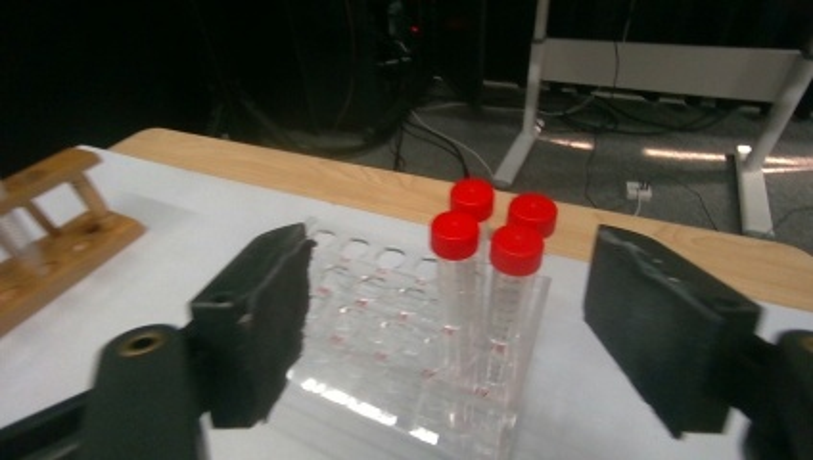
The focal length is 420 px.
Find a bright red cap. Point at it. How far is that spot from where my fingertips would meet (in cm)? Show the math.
Where the fingertips would meet: pixel (438, 253), depth ≈ 11.2 cm
Bright red cap: pixel (472, 190), depth ≈ 18.9 cm
Ahead = object depth - fingertip depth = 18.9 - 11.2 = 7.7 cm
Right of the fingertips ≈ 2.1 cm
Down from the fingertips ≈ -2.4 cm
Straight-line distance = √(ahead² + right² + down²) = √(7.7² + 2.1² + (-2.4)²) = 8.3 cm
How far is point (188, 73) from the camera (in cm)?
144.6
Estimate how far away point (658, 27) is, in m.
1.592
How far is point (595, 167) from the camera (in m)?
1.498
